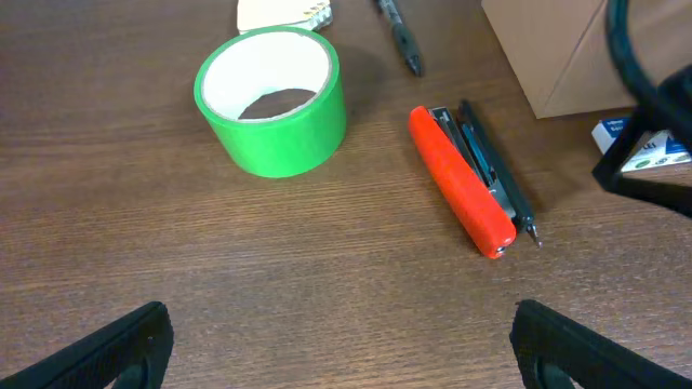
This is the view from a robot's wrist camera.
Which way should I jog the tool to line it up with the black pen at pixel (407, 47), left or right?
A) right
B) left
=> A
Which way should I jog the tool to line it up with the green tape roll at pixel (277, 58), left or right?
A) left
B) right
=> A
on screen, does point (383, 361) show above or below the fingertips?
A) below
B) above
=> A
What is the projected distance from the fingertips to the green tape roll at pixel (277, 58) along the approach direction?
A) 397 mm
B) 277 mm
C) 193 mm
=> C
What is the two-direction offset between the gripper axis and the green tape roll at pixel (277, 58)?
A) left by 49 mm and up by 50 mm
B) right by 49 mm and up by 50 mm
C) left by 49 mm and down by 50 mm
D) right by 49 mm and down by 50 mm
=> A
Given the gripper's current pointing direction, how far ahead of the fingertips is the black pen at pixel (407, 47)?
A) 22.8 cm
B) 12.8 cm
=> A
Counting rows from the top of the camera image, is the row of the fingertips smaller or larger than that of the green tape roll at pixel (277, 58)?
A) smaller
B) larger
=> B
